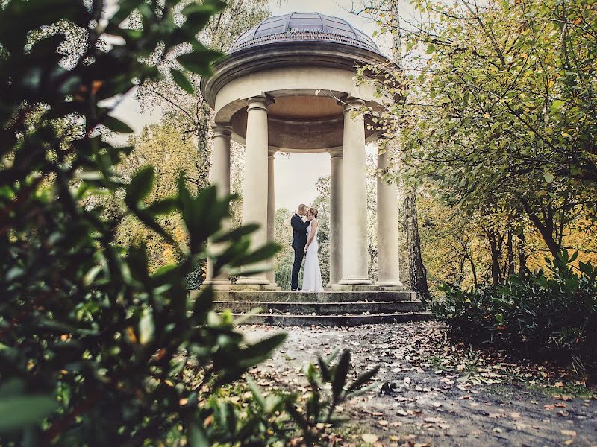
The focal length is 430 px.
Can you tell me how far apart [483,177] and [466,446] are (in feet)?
16.6

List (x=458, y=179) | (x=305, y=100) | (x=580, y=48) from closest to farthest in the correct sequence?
(x=580, y=48)
(x=458, y=179)
(x=305, y=100)

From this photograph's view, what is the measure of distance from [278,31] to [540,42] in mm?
10676

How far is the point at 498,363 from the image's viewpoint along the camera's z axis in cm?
651

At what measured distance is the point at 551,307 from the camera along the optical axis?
20.8ft

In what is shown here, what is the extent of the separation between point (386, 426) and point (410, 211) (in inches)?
574

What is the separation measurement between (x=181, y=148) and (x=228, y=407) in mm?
24858

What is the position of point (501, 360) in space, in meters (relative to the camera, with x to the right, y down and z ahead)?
(3.18, 2.16, 6.71)

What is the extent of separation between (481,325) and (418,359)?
4.83 ft

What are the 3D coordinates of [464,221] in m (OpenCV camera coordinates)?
(5.59, -0.06, 14.44)

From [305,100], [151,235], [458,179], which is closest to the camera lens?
[458,179]

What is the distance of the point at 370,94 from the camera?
14.0 meters

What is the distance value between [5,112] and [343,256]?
1294 cm

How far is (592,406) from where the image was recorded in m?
4.57

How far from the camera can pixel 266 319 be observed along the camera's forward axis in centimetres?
1043

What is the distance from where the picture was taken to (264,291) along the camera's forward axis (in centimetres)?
1254

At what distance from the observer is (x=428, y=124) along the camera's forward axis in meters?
7.67

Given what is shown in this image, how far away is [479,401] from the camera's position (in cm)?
481

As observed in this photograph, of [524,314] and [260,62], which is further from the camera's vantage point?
[260,62]

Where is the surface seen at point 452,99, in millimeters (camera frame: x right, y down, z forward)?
(2459, -1984, 6843)

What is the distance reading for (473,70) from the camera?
6.26 metres

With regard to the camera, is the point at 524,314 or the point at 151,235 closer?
the point at 524,314

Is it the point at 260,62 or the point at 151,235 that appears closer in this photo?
the point at 260,62
